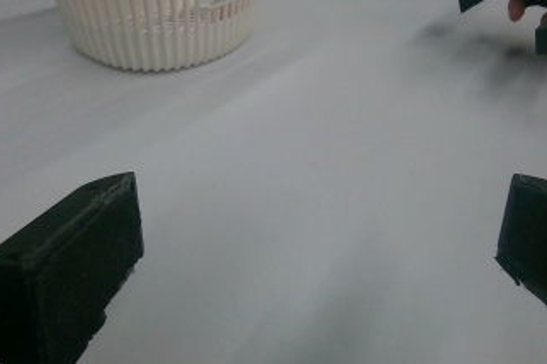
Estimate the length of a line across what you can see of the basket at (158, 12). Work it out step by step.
Real size ≈ 13.4 cm
Opposite edges: (62, 14), (253, 14)
Size in the image = 253 - 62 = 191 px
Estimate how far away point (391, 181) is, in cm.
21.3
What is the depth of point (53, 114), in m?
0.22
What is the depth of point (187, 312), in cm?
14.5
